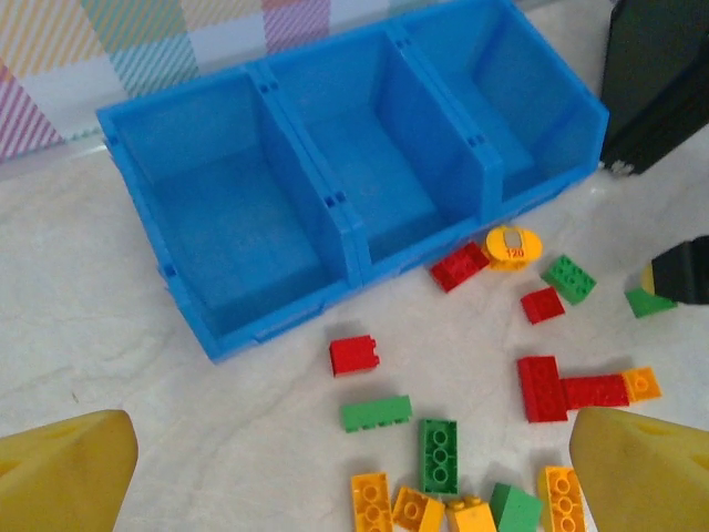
Question: If you want to line up with the long green brick at pixel [392, 410], is it a left or a right move?
[a] left
[b] right
Answer: [b] right

Question: What translation of the gripper, in its own frame, lands the fingertips on the yellow brick at pixel [370, 488]?
[a] right: 1.9 cm, up: 27.1 cm, forward: 19.1 cm
[b] right: 1.9 cm, down: 27.1 cm, forward: 19.1 cm
Answer: [b] right: 1.9 cm, down: 27.1 cm, forward: 19.1 cm

Question: Left/right offset of the green lego at pixel [439, 432] with respect to the end effector?
[a] left: 8.5 cm
[b] right: 8.5 cm
Answer: [b] right: 8.5 cm

Question: If we only count the gripper's forward direction, how far is the green lego at pixel [439, 432] from the fingertips?
[a] 22.9 cm
[b] 15.8 cm
Answer: [a] 22.9 cm

Question: How much further along its pointing direction must the tool tip go to reach the level of the long green brick at pixel [392, 410]?
[a] 39.6 cm
[b] 23.0 cm
Answer: [b] 23.0 cm

